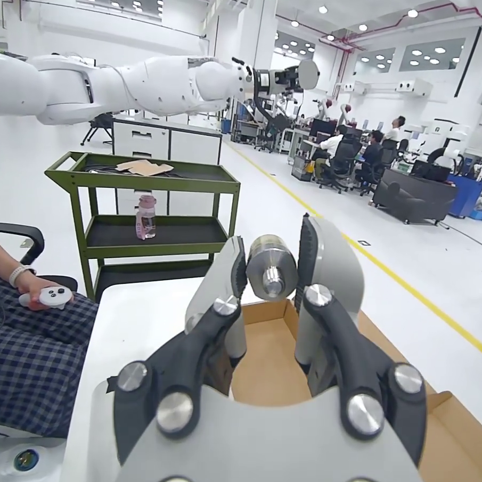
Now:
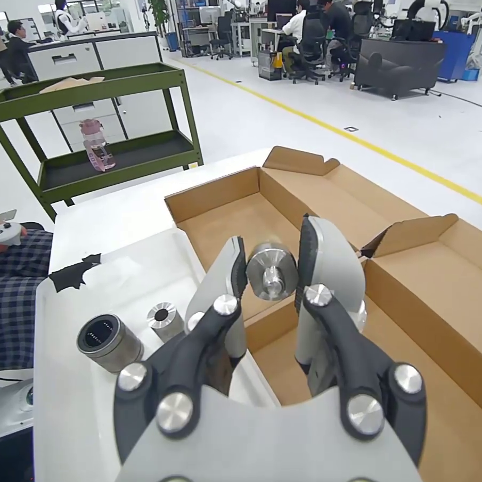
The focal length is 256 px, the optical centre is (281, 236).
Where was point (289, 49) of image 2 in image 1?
[322, 160]
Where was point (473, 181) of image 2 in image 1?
[471, 321]
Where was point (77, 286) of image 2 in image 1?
hidden
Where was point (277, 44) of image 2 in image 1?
[312, 154]
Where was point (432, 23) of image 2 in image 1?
[448, 169]
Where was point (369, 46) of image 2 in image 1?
[390, 175]
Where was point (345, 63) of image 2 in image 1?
[367, 182]
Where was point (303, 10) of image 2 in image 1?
[340, 135]
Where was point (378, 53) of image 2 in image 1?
[397, 183]
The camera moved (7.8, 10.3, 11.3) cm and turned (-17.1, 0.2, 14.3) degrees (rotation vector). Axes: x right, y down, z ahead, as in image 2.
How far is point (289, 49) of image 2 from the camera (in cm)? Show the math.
Match in image 1: (322, 160)
Lens distortion: too large to triangulate
Depth by eye ≈ 360.7 cm
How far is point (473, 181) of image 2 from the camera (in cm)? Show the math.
Match in image 1: (471, 321)
Lens distortion: too large to triangulate
Depth by eye ≈ 171.7 cm
